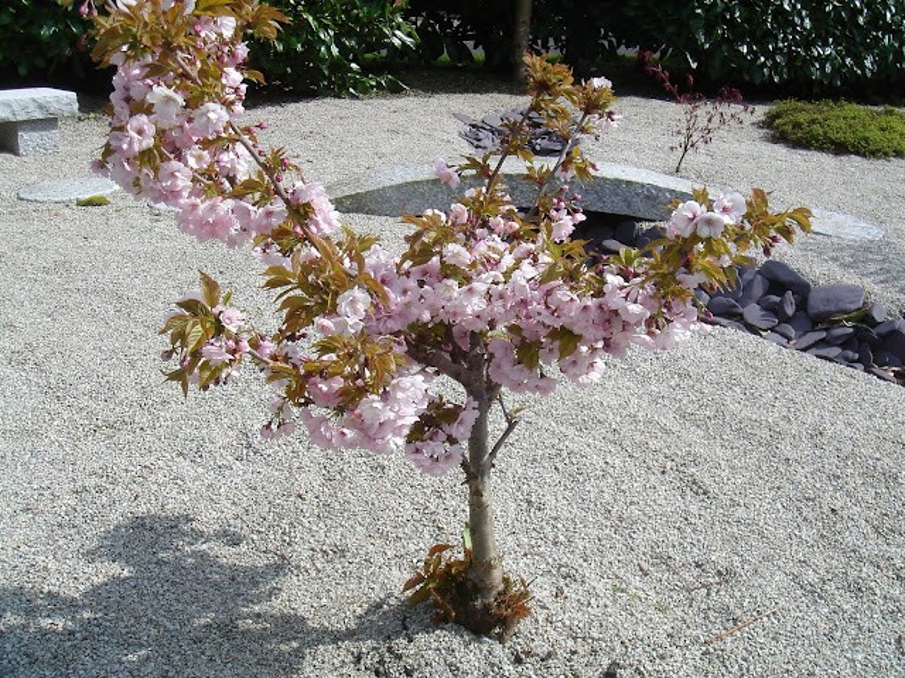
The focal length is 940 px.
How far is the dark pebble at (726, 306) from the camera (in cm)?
448.0
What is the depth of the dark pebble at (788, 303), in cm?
451.2
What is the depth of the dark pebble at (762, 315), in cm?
443.0
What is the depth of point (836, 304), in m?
4.480
